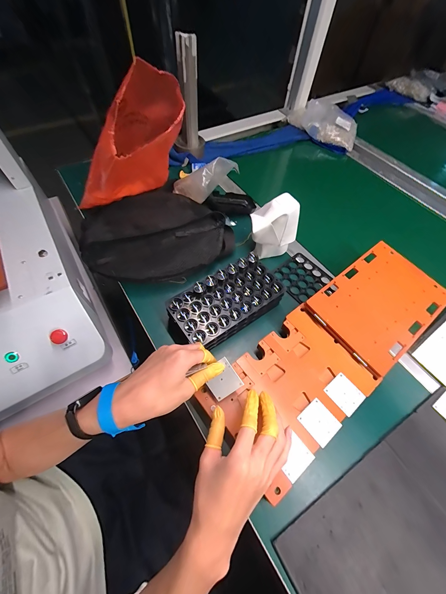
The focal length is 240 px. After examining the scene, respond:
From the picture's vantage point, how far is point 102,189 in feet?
1.587

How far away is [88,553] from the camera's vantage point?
38.1 centimetres

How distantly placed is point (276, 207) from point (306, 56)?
0.710 m

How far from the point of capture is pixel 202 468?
284 millimetres

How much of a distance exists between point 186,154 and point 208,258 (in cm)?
36.1

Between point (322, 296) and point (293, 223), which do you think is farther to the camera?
point (293, 223)

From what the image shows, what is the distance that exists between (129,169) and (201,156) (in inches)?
12.62

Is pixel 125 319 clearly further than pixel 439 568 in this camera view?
Yes

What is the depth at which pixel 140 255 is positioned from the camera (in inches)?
19.66

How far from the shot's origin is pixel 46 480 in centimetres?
40.7

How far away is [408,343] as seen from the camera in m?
0.396

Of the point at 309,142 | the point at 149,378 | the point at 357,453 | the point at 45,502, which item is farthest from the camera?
the point at 309,142

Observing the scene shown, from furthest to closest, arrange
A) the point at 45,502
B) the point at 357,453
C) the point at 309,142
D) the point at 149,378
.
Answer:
the point at 309,142, the point at 45,502, the point at 357,453, the point at 149,378

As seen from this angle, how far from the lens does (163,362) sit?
30.4cm

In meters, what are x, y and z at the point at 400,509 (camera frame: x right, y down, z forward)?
(0.234, 0.281, 0.323)

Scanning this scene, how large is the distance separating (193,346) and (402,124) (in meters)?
1.432

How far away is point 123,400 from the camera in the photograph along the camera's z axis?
284 mm

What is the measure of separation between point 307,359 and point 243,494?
208 mm

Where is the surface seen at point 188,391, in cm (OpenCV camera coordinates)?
(-4.3, 11.9, 30.8)

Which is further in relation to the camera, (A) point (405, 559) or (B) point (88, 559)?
(B) point (88, 559)

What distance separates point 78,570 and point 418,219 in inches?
39.24

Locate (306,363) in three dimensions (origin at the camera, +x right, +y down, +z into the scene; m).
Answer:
(0.133, 0.107, 0.390)

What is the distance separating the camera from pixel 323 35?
2.442ft
